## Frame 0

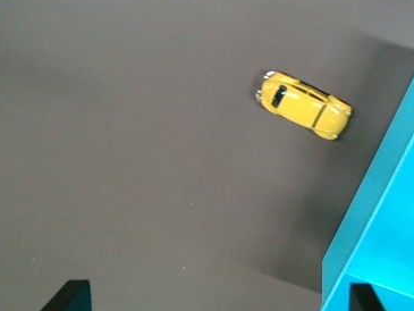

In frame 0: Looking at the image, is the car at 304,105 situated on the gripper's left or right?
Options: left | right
right
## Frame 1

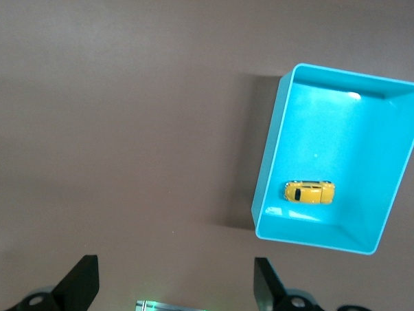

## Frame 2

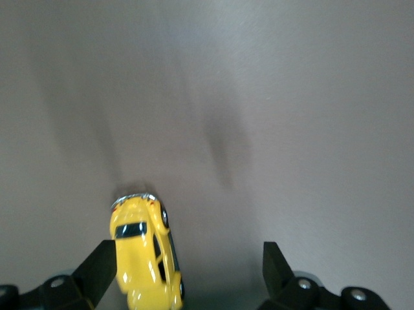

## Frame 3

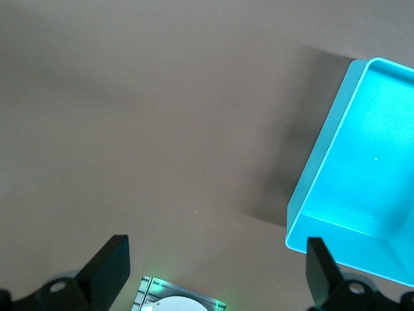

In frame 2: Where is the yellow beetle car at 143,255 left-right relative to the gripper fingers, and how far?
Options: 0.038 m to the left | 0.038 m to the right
0.038 m to the left
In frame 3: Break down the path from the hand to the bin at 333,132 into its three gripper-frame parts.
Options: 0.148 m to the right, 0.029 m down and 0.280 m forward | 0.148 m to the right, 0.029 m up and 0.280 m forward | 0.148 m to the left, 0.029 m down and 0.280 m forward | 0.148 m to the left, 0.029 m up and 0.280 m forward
0.148 m to the right, 0.029 m up and 0.280 m forward
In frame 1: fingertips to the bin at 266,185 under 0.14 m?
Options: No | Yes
No
